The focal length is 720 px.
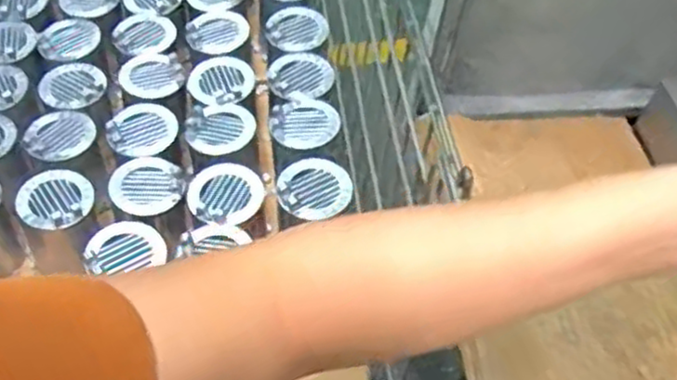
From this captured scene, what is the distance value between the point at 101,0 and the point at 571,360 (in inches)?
32.84

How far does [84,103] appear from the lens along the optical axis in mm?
915

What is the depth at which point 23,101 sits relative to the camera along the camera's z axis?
2.982 ft

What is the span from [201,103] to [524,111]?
407mm

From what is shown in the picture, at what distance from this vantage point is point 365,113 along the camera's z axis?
0.861 m

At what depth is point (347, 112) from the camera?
35.89 inches

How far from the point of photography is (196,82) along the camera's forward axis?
37.84 inches

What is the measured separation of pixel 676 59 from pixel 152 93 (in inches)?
23.72

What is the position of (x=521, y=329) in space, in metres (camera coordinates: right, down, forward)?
(0.130, 0.101, 0.531)

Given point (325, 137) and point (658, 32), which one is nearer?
point (658, 32)

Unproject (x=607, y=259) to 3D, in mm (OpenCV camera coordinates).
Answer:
(126, 34, 354)

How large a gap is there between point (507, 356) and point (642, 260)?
0.183m

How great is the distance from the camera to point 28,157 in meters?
0.843

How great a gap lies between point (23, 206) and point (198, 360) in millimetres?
554

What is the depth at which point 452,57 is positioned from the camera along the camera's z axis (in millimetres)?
661

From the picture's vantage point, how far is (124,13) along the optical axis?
3.333 feet

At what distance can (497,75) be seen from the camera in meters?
0.698

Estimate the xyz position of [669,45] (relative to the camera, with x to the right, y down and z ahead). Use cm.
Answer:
(30.0, -13.1, 71.0)

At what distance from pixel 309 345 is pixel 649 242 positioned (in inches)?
6.52
